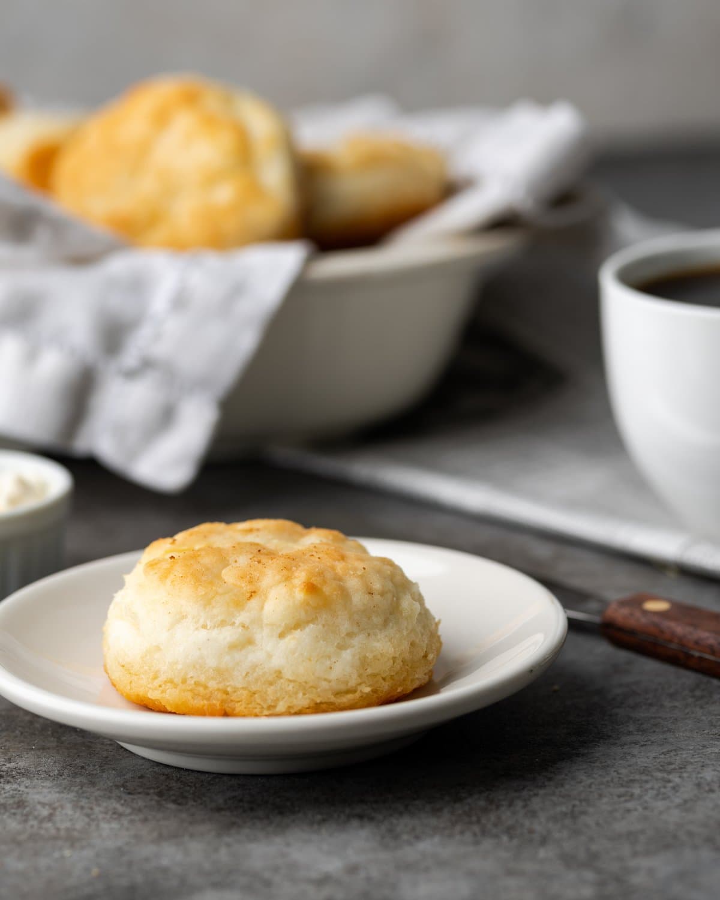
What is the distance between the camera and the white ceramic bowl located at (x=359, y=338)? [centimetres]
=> about 65 centimetres
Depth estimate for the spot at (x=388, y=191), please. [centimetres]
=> about 67 centimetres
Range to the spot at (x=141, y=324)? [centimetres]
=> about 62 centimetres
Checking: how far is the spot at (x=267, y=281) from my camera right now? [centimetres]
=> about 61 centimetres
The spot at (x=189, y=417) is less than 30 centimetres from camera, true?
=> no
